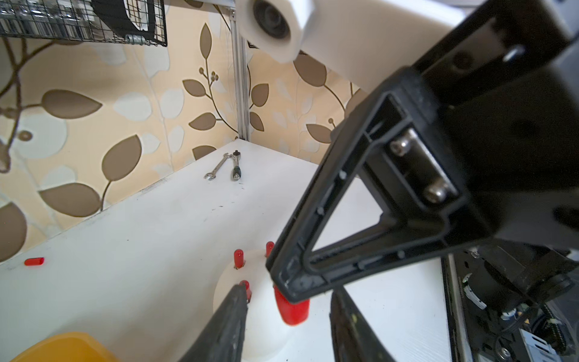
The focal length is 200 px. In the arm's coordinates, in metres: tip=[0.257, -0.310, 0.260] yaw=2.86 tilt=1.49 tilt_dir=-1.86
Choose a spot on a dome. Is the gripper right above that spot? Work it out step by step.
Dome: at (260, 332)
Where the gripper would land: (289, 294)
Offset right in the image: about -0.023 m
Offset up in the image: about 0.053 m (as if seen from straight overhead; perspective puts the point's pixel below the landing spot)
Image right, in the arm's axes = (cos(yaw), sin(yaw)) = (cos(2.86), sin(2.86)) = (-0.961, 0.278)
Image up, in the arm's axes = (-sin(yaw), cos(yaw)) = (-0.278, -0.961)
Move = offset right * image right + offset up * image up = -0.023 * (-0.961, 0.278) + 0.053 * (-0.278, -0.961) = (0.007, -0.057) m
Goal = tip + move = (0.257, -0.310) + (0.007, -0.057) = (0.264, -0.367) m
Distance to move = sqrt(0.007^2 + (-0.057)^2) = 0.057 m
Lined up (within 0.02 m)? 0.057 >= 0.02, so no
